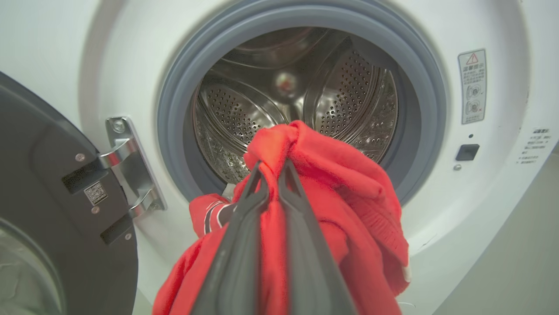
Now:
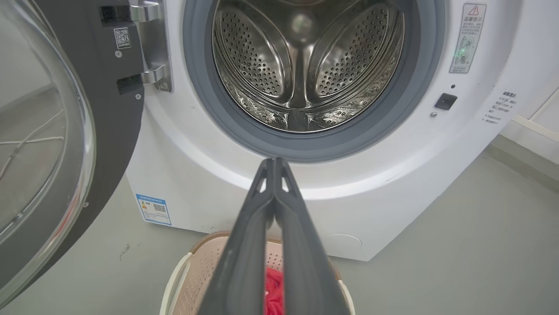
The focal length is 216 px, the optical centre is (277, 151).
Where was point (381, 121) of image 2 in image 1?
[398, 186]
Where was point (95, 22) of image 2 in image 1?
[61, 194]
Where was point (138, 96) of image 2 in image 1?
[128, 236]
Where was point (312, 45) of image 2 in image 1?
[301, 97]
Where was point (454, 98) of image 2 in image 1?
[476, 147]
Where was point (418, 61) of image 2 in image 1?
[422, 123]
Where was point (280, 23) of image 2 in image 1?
[263, 87]
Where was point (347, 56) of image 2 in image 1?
[340, 97]
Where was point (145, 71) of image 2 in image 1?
[132, 206]
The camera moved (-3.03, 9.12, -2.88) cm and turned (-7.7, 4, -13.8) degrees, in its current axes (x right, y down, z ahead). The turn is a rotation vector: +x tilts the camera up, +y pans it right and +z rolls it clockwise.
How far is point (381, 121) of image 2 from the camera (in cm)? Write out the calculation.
In image 1: (398, 186)
Lens distortion: small
Without the rotation = (398, 186) rotated by (7.7, -4, 13.8) degrees = (369, 181)
Disparity in y = 181 - 121 = 60 px
Pixels from centre = 181 - 151 = 30 px
Depth = (focal length * move down - pixels from centre * move ahead) / disparity = (216 * 9.12 - 30 * (-2.88)) / 60 = (1969.92 - (-86.4)) / 60 = 2056.32 / 60 = 34.3 cm
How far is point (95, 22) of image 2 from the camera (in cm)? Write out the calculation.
In image 1: (61, 194)
Lens distortion: too large to triangulate
Depth by eye ≈ 20.3 cm
